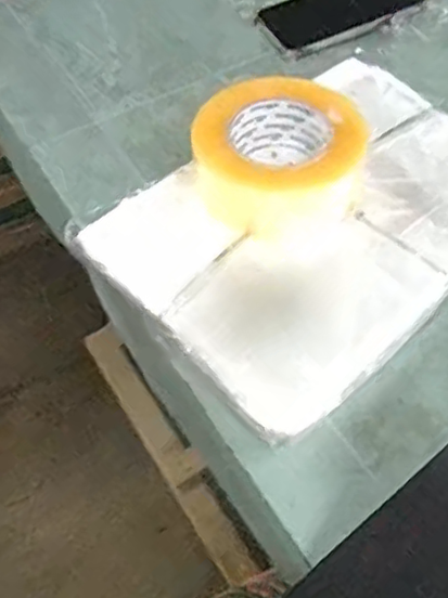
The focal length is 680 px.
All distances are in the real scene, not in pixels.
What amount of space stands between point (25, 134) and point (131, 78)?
12.0 cm

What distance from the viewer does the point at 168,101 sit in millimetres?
643

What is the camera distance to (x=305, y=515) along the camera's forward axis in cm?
42.0

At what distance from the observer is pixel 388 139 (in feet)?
1.878

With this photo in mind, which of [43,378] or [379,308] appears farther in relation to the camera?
[43,378]

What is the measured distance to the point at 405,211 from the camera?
1.731 ft

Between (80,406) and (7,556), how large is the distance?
0.305 metres

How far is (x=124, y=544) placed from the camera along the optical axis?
130.5 cm

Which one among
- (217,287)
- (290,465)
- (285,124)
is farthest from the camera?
(285,124)

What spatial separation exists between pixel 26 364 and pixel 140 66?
965mm

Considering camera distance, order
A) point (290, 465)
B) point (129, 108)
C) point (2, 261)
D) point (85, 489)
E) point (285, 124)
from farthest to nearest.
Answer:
point (2, 261)
point (85, 489)
point (129, 108)
point (285, 124)
point (290, 465)

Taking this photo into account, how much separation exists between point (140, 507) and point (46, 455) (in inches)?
9.12

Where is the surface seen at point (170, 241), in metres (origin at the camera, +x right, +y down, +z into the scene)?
(-0.040, -0.044, 0.514)

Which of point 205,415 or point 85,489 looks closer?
point 205,415

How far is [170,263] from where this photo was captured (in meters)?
0.504

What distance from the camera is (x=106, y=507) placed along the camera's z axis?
1344mm

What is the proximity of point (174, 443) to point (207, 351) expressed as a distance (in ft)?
2.154

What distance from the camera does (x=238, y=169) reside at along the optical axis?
527 millimetres

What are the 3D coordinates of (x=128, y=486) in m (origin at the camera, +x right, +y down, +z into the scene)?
(-0.185, 0.367, 1.352)

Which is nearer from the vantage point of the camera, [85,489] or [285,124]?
[285,124]

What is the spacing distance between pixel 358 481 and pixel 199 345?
0.452ft

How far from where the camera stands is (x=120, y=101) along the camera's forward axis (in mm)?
648

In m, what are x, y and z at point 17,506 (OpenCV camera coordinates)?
(-0.402, 0.405, 1.368)
